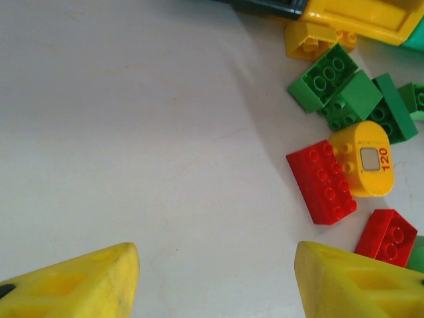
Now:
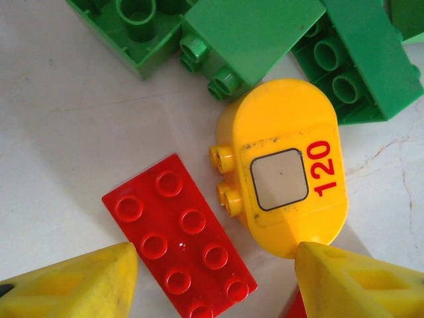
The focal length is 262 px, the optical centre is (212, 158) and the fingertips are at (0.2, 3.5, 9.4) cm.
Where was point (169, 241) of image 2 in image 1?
[327, 174]
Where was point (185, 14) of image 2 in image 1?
[341, 92]
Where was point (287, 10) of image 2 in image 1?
[372, 94]
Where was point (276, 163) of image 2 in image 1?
[368, 152]
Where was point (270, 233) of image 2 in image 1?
[366, 180]
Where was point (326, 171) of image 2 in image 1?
[386, 161]
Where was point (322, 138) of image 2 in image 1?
[384, 147]
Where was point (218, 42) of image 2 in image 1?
[351, 102]
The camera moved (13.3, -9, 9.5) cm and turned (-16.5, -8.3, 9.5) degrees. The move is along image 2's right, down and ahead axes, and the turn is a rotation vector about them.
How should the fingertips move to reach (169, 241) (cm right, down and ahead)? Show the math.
In image 1: (327, 174)
Lens distortion: small
Corrected for the turn = (327, 174) rotated by (16.5, 8.3, -9.5) degrees = (376, 71)
Shift in x = 376 - 169 = 207 px
Pixels from centre = 376 - 212 = 164 px
Depth = (focal length · move right - pixels from centre · move ahead) / shift = (262 · 13.3 - 164 · 9.5) / 207 = (3484.6 - 1558) / 207 = 1926.6 / 207 = 9.3 cm
Right of the camera = (x - centre x) · depth / focal length = (169 - 212) · 9.3 / 262 = -1.5 cm
Down from the camera = (y - centre y) · depth / focal length = (241 - 158) · 9.3 / 262 = 2.9 cm
Offset = (right, down, depth) - fingertips = (-1.5, 2.9, 9.3) - (0.2, 3.5, 9.4) = (-1.7, -0.6, -0.1) cm
If I closed now, would that point be between the fingertips? yes
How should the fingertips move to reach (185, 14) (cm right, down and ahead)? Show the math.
In image 1: (341, 92)
Lens distortion: small
Corrected for the turn = (341, 92) rotated by (16.5, 8.3, -9.5) degrees = (393, -39)
Shift in x = 393 - 185 = 208 px
Pixels from centre = 393 - 212 = 181 px
Depth = (focal length · move right - pixels from centre · move ahead) / shift = (262 · 13.3 - 181 · 9.5) / 208 = (3484.6 - 1719.5) / 208 = 1765.1 / 208 = 8.5 cm
Right of the camera = (x - centre x) · depth / focal length = (185 - 212) · 8.5 / 262 = -0.9 cm
Down from the camera = (y - centre y) · depth / focal length = (14 - 158) · 8.5 / 262 = -4.7 cm
Offset = (right, down, depth) - fingertips = (-0.9, -4.7, 8.5) - (0.2, 3.5, 9.4) = (-1.1, -8.2, -0.9) cm
If I closed now, would that point be between the fingertips? no
